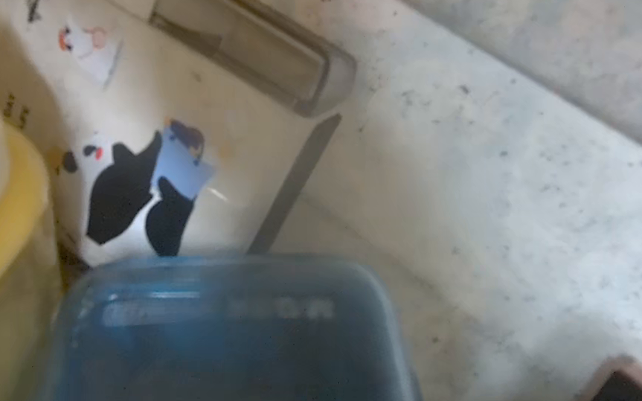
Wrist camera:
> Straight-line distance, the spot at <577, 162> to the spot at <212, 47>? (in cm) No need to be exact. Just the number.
8
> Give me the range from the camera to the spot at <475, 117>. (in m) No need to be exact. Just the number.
0.11
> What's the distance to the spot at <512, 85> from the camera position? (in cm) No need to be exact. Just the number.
11
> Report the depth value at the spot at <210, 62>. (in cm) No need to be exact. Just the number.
9
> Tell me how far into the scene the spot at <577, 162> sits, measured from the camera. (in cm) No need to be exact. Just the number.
11
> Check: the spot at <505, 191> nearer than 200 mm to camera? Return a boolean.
true
